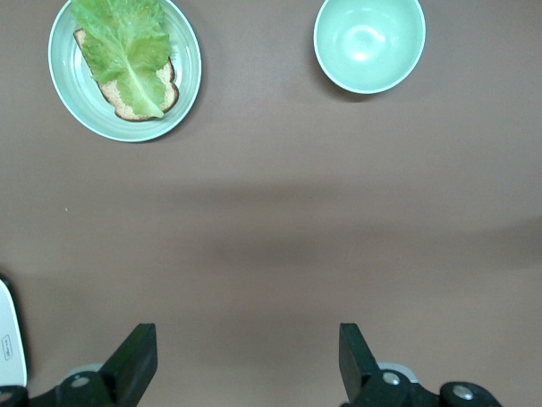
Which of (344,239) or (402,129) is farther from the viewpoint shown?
(344,239)

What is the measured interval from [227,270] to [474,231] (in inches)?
15.11

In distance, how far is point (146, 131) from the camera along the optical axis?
478 mm

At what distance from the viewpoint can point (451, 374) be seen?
583mm

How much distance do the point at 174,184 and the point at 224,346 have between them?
0.910 ft

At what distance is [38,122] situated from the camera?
1.602 ft

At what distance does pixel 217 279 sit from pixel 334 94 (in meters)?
0.326

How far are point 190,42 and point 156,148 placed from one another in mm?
152

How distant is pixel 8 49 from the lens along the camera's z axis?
0.467 meters

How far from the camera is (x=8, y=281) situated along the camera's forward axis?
0.542 metres

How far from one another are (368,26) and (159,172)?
0.349 meters

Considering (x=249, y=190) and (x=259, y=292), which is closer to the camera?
(x=249, y=190)

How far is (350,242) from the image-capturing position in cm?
53.0

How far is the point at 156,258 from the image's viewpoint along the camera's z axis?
53.5cm

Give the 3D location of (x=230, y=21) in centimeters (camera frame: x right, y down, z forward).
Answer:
(-5.5, -24.4, 46.2)

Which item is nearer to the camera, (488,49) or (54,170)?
(488,49)

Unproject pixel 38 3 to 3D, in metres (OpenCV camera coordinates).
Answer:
(-0.308, -0.265, 0.455)

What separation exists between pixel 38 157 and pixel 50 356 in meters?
0.331

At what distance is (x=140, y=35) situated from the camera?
0.428 m

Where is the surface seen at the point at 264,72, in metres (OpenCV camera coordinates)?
(-0.009, -0.181, 0.476)

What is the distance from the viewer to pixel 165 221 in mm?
522
